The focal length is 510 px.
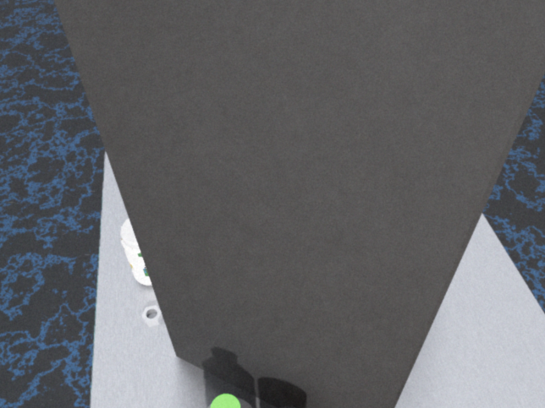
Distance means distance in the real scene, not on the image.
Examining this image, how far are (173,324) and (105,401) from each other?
0.156 metres

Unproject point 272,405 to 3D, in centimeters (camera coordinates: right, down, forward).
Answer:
(-0.1, 26.4, 67.3)

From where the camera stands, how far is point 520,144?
76.50 inches

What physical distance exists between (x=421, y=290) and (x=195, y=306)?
0.931 ft

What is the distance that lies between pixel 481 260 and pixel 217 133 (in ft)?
2.037

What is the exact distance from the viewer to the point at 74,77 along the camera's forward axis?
7.505 feet

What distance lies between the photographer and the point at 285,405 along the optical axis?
0.649 m

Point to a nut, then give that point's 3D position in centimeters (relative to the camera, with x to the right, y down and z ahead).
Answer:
(149,312), at (-18.5, 16.2, 75.7)

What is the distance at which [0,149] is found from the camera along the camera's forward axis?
1.964 m

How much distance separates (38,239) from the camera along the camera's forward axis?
65.57 inches

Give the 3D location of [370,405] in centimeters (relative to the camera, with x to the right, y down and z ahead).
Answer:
(10.0, 20.7, 53.3)

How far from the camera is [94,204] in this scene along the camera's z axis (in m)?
1.768

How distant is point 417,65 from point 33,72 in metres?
2.457

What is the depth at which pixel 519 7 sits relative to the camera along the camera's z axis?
20.6cm

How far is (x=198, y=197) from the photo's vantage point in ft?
1.338
